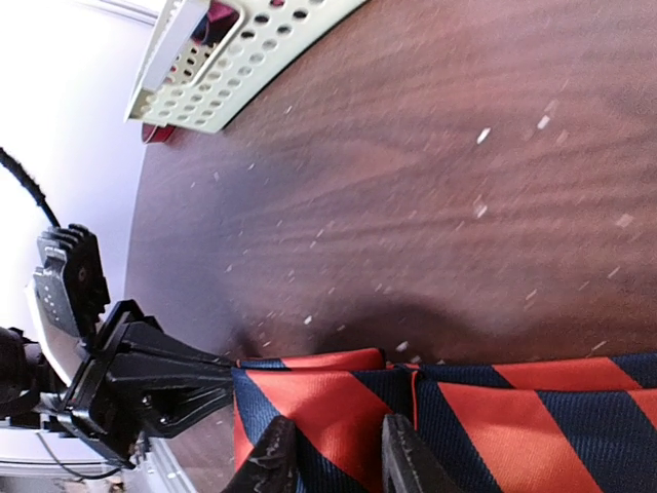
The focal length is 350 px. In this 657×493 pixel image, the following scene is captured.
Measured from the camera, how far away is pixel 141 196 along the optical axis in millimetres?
552

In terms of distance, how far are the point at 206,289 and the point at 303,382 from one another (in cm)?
18.5

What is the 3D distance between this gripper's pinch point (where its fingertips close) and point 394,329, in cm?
4.4

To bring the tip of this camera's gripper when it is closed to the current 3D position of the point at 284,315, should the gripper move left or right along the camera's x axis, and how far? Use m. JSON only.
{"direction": "left", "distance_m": 0.026}

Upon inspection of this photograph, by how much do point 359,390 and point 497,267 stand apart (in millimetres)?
54

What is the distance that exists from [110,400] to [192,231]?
177mm

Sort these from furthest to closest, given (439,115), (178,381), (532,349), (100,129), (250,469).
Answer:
(100,129), (178,381), (439,115), (532,349), (250,469)

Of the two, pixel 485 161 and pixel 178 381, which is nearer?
pixel 485 161

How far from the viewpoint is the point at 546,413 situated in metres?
0.072

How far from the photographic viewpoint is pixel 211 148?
0.293 metres

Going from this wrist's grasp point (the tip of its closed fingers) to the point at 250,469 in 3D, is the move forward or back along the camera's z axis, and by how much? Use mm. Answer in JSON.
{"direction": "back", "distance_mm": 28}

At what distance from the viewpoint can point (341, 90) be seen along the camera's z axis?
0.165 metres

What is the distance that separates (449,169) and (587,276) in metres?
0.058

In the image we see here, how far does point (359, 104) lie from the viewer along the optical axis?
0.153 metres

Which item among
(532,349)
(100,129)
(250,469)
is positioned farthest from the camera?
(100,129)

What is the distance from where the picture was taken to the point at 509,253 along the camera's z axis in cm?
9.5

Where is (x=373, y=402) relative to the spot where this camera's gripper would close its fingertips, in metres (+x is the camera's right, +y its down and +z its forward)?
(0.010, -0.009, 0.001)

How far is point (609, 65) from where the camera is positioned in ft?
0.236

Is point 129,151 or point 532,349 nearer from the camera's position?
point 532,349

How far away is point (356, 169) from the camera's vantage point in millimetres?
149

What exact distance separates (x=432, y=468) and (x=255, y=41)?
0.215m

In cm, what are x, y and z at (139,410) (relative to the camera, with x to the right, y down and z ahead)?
(-11.3, 9.7, 16.6)

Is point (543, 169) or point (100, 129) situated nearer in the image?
point (543, 169)

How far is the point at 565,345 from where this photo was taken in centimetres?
7.8

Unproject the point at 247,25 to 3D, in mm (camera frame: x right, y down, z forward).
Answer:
(-47, -122, 164)

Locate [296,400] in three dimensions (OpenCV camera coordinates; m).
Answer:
(-0.010, 0.044, 0.091)

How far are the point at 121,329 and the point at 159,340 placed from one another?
2.9 cm
